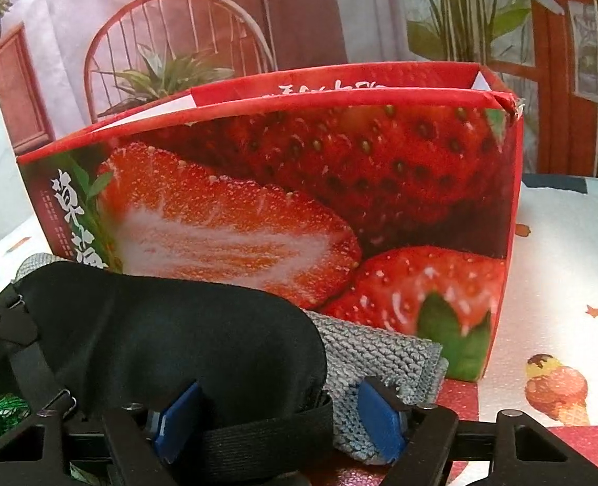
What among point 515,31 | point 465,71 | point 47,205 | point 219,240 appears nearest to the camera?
point 219,240

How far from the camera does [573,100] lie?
17.62 inches

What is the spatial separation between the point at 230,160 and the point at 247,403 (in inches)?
3.77

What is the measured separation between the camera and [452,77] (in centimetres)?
29.7

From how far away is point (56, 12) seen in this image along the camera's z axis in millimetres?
594

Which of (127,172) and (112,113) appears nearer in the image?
(127,172)

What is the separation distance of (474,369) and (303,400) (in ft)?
0.291

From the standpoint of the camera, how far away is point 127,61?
0.628 meters

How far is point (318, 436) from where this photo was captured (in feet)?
0.384

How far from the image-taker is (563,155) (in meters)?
0.490

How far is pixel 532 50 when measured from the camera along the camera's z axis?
440 mm

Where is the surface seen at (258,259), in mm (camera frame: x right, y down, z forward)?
(-18, 8, 179)

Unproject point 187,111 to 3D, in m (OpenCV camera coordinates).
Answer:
(-0.046, -0.057, 0.157)

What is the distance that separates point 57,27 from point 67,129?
0.785ft

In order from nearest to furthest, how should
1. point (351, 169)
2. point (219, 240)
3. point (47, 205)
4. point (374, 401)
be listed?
point (374, 401) → point (351, 169) → point (219, 240) → point (47, 205)

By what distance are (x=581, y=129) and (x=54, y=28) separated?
97.8 cm

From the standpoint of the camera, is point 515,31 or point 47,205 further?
point 515,31

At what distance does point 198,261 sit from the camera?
0.196 meters

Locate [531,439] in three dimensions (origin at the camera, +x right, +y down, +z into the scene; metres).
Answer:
(0.055, 0.043, 0.070)

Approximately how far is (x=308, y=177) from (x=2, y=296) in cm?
19.7

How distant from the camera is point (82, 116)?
2.332ft

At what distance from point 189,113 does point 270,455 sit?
0.136 metres
